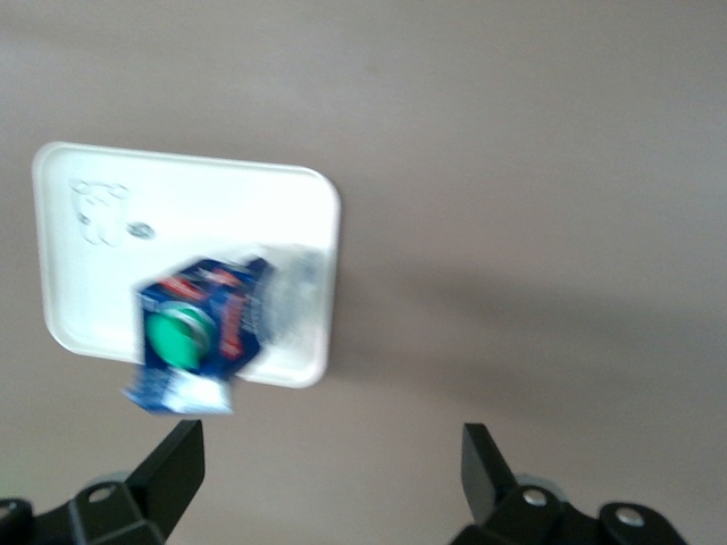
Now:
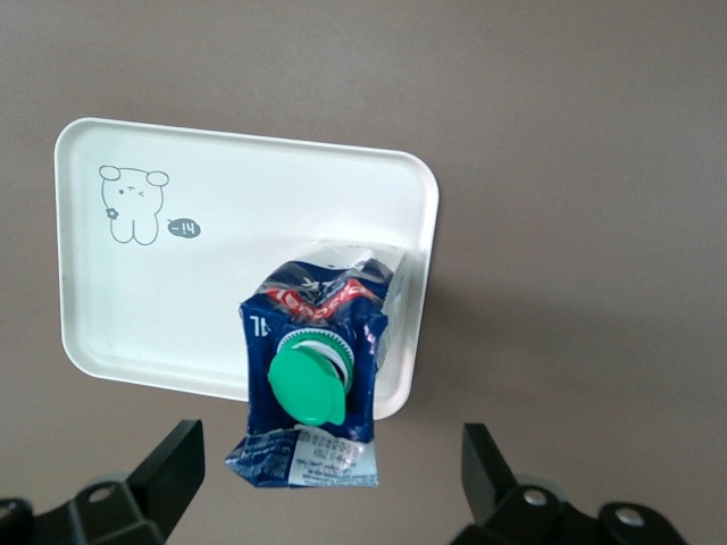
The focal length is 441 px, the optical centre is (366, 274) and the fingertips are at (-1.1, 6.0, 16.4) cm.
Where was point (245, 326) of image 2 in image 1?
[141, 304]
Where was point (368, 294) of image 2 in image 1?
[235, 283]
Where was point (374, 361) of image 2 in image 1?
[236, 329]
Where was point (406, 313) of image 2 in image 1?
[319, 299]
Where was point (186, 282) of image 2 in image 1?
[145, 274]
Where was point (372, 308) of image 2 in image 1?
[230, 292]
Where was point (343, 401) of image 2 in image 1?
[199, 356]
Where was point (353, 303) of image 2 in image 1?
[218, 289]
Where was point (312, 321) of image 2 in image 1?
[192, 301]
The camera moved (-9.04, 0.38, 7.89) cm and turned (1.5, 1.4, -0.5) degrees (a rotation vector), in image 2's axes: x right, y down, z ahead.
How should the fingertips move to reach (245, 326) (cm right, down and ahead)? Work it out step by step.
Same point in image 1: (141, 304)
Lens distortion: small
Without the rotation = (141, 304) rotated by (-1.5, -1.4, 0.5) degrees = (126, 314)
Disparity in x = 126 - 245 = -119 px
Pixels from centre = 126 - 366 = -240 px
Depth = (focal length * move right - pixels from centre * move ahead) / disparity = (441 * (-9.04) - (-240) * 7.89) / (-119) = (-3986.64 - (-1893.6)) / (-119) = -2093.04 / (-119) = 17.6 cm
Right of the camera = (x - centre x) * depth / focal length = (245 - 366) * 17.6 / 441 = -4.8 cm
Down from the camera = (y - centre y) * depth / focal length = (326 - 274) * 17.6 / 441 = 2.1 cm
From the fingertips = (right, down, depth) - fingertips = (-4.8, 2.1, 17.6) - (-1.1, 6.0, 16.4) = (-3.7, -3.9, 1.2) cm
Between the fingers? no
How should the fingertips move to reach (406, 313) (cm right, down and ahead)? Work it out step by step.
Same point in image 1: (319, 299)
Lens distortion: small
Without the rotation = (319, 299) rotated by (-1.5, -1.4, 0.5) degrees = (308, 310)
Disparity in x = 308 - 406 = -98 px
Pixels from centre = 308 - 366 = -58 px
Depth = (focal length * move right - pixels from centre * move ahead) / disparity = (441 * (-9.04) - (-58) * 7.89) / (-98) = (-3986.64 - (-457.62)) / (-98) = -3529.02 / (-98) = 36.0 cm
Right of the camera = (x - centre x) * depth / focal length = (406 - 366) * 36.0 / 441 = 3.3 cm
Down from the camera = (y - centre y) * depth / focal length = (313 - 274) * 36.0 / 441 = 3.2 cm
From the fingertips = (right, down, depth) - fingertips = (3.3, 3.2, 36.0) - (-1.1, 6.0, 16.4) = (4.4, -2.8, 19.6) cm
Between the fingers? no
